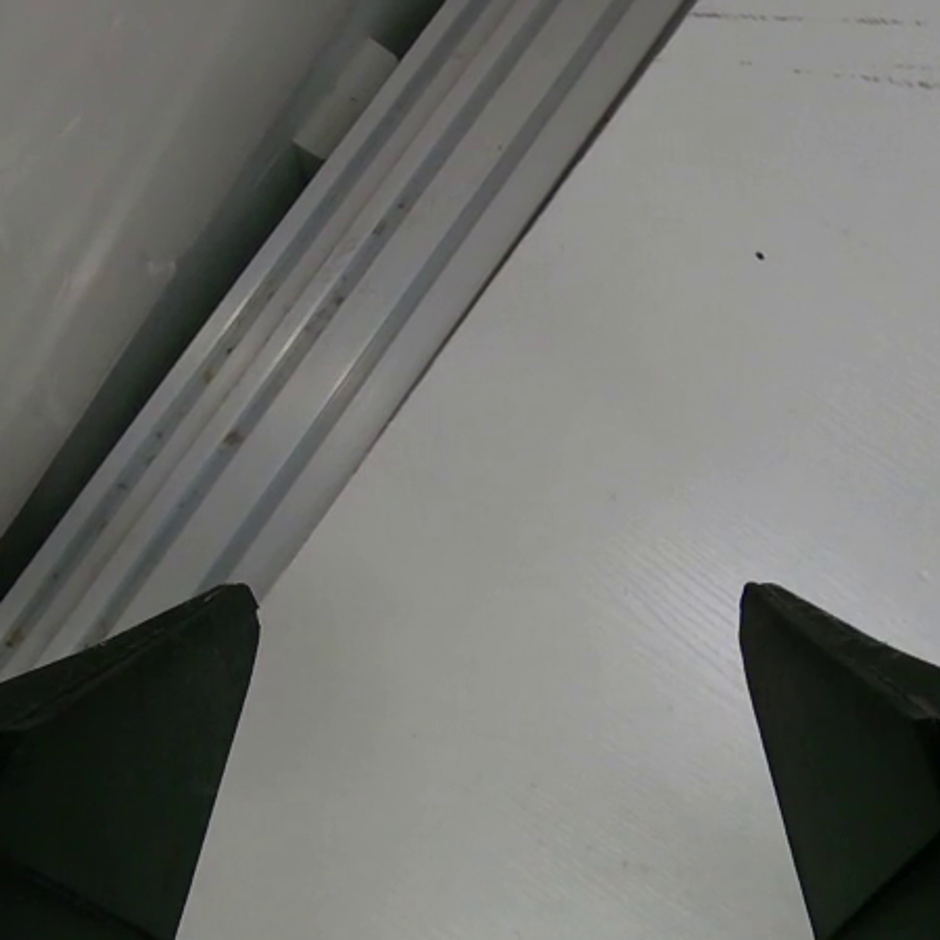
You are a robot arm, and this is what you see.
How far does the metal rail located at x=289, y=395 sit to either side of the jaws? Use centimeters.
10 centimeters to the left or so.

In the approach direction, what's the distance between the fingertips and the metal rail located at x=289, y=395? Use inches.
I'd say 8 inches.

